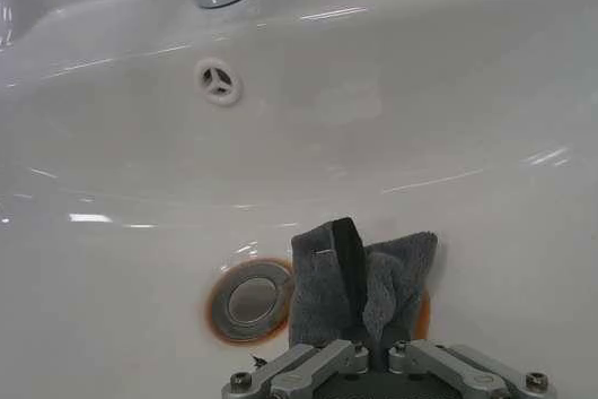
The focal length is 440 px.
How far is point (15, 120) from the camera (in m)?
0.295
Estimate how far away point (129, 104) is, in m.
0.274
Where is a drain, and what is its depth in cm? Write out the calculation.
Location: (249, 298)
Endpoints: (250, 261), (250, 340)
Span in the image = 340 - 261 = 79 px
True span ~ 5.4 cm
Depth = focal length * true span / span in the image = 440 * 5.4 / 79 = 30.1 cm
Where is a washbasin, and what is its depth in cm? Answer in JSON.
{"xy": [526, 118], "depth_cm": 22.4}
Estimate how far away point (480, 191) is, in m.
0.247
